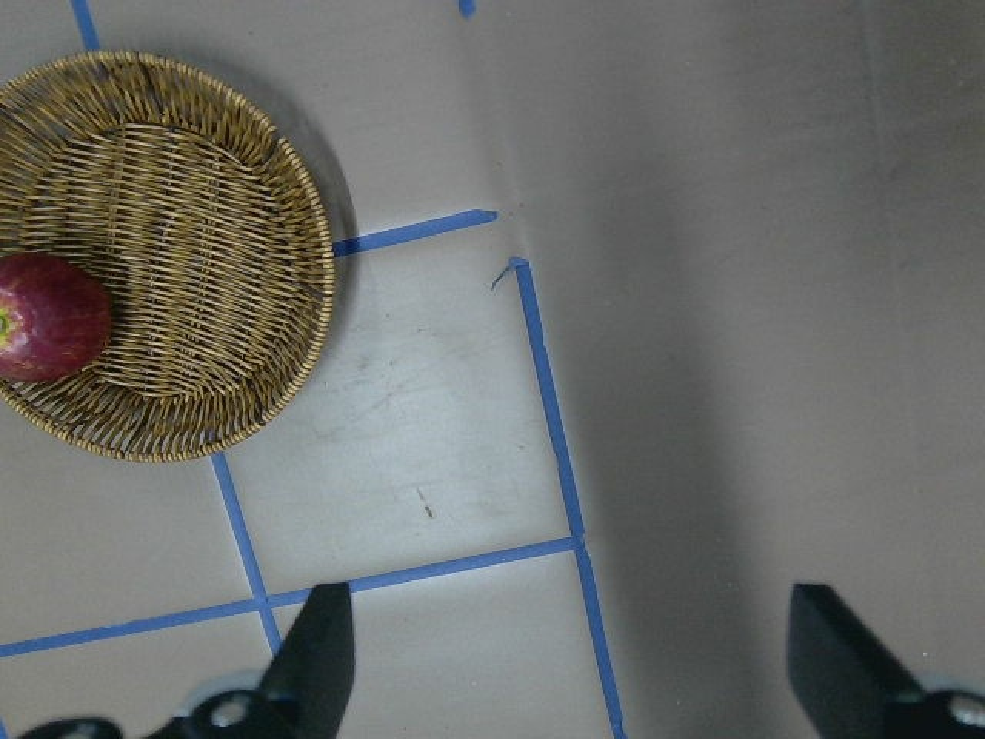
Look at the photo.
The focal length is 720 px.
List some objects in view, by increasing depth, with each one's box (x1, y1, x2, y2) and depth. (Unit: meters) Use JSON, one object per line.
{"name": "red apple", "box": [0, 252, 111, 382], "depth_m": 0.420}
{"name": "wicker basket", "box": [0, 52, 334, 462], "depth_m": 0.465}

